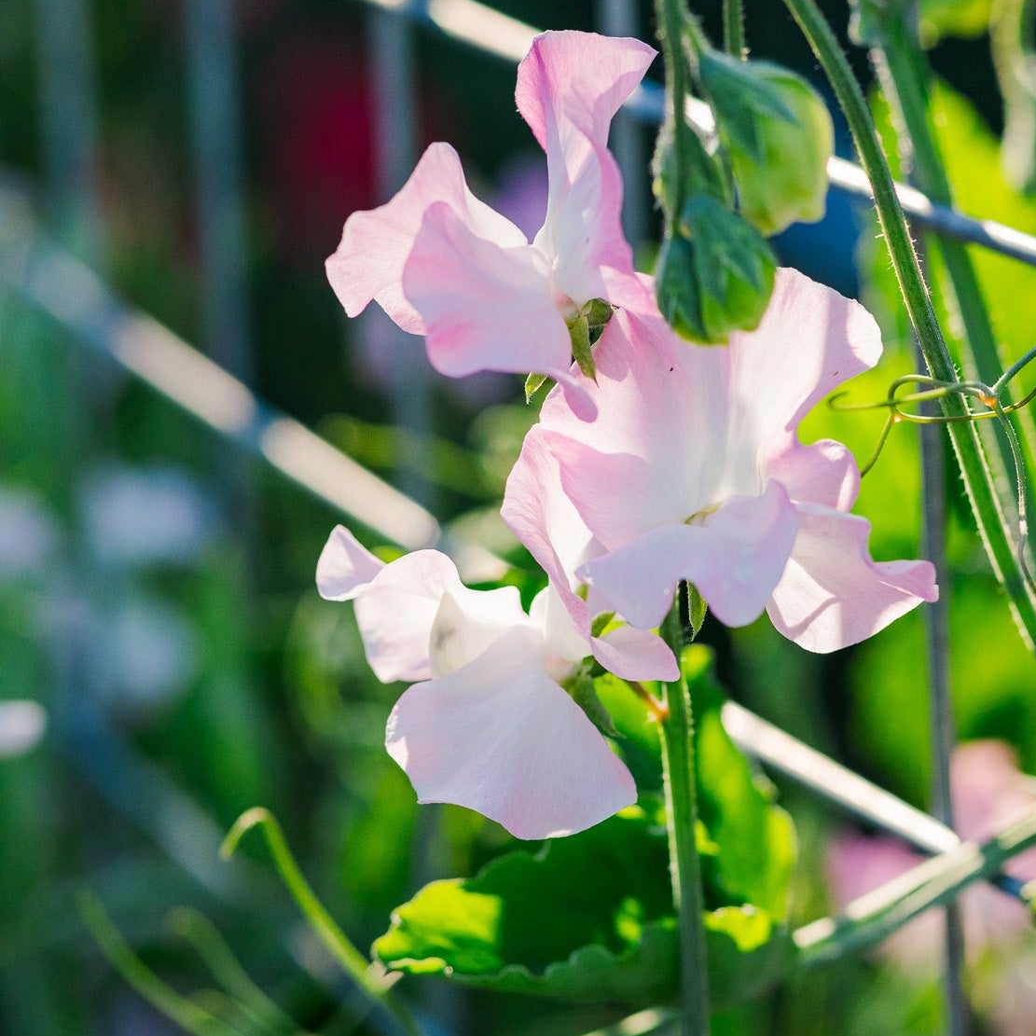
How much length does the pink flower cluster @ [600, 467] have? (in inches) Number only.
3.1
